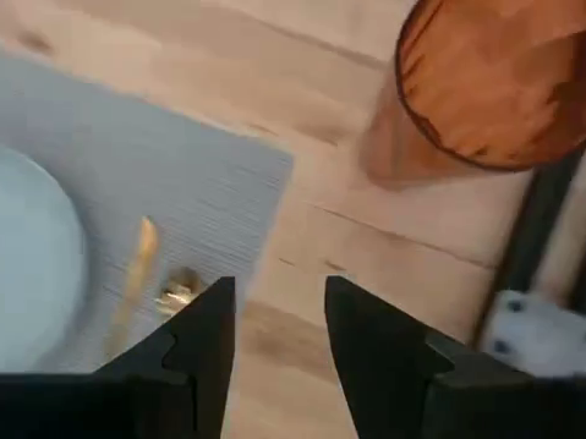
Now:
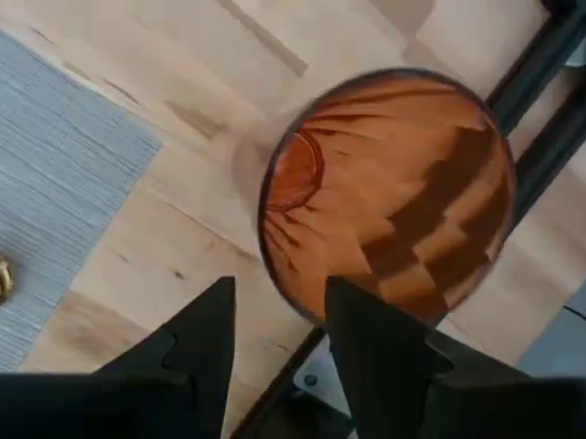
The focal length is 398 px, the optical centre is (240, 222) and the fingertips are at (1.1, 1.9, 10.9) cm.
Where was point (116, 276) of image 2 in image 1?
[282, 279]
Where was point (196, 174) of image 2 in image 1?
[330, 175]
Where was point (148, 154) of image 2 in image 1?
[287, 169]
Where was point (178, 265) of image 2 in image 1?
[331, 258]
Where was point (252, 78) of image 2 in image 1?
[352, 88]
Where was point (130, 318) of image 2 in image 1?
[302, 317]
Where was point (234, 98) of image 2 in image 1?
[341, 107]
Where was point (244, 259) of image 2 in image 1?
[395, 241]
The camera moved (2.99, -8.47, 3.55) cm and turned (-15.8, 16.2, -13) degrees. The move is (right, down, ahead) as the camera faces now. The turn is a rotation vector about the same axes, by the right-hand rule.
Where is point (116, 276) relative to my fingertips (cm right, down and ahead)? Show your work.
In image 1: (282, 279)
Lens distortion: small
Corrected for the turn = (282, 279) rotated by (15.8, -16.2, 13) degrees = (167, 164)
Parallax in y = 164 - 276 = -112 px
Pixels from centre = 164 - 222 = -58 px
Depth = (focal length * move down - pixels from centre * move ahead) / parallax = (398 * (-8.47) - (-58) * 3.55) / (-112) = (-3371.06 - (-205.9)) / (-112) = -3165.16 / (-112) = 28.3 cm
Right of the camera = (x - centre x) * depth / focal length = (116 - 240) * 28.3 / 398 = -8.8 cm
Down from the camera = (y - centre y) * depth / focal length = (276 - 222) * 28.3 / 398 = 3.8 cm
From the fingertips = (right, down, depth) - fingertips = (-8.8, 3.8, 28.3) - (1.1, 1.9, 10.9) = (-9.9, 1.9, 17.4) cm
Between the fingers? no
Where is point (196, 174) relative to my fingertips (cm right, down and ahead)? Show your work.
In image 1: (330, 175)
Lens distortion: small
Corrected for the turn = (330, 175) rotated by (15.8, -16.2, 13) degrees = (240, 70)
Parallax in y = 70 - 174 = -104 px
Pixels from centre = 70 - 222 = -152 px
Depth = (focal length * move down - pixels from centre * move ahead) / parallax = (398 * (-8.47) - (-152) * 3.55) / (-104) = (-3371.06 - (-539.6)) / (-104) = -2831.46 / (-104) = 27.2 cm
Right of the camera = (x - centre x) * depth / focal length = (196 - 240) * 27.2 / 398 = -3.0 cm
Down from the camera = (y - centre y) * depth / focal length = (174 - 222) * 27.2 / 398 = -3.3 cm
From the fingertips = (right, down, depth) - fingertips = (-3.0, -3.3, 27.2) - (1.1, 1.9, 10.9) = (-4.1, -5.2, 16.3) cm
Between the fingers? no
